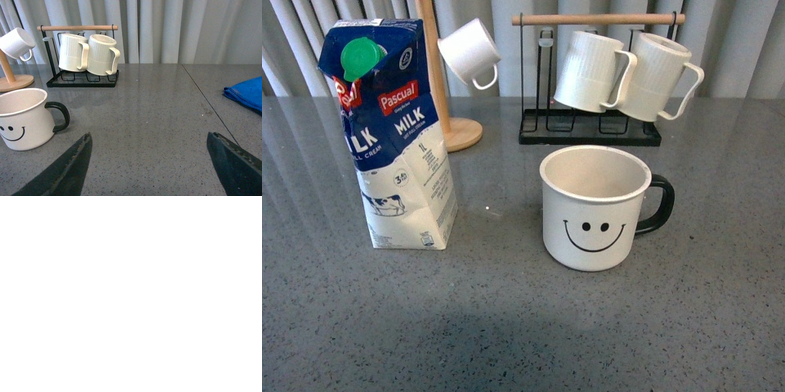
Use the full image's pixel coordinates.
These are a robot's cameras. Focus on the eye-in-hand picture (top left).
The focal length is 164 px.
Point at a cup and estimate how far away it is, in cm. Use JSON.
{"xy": [24, 118], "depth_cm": 25.7}
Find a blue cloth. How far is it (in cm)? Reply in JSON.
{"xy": [245, 94], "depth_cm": 41.9}
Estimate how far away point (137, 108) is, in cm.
40.4
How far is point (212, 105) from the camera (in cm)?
41.6
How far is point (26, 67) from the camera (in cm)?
69.4
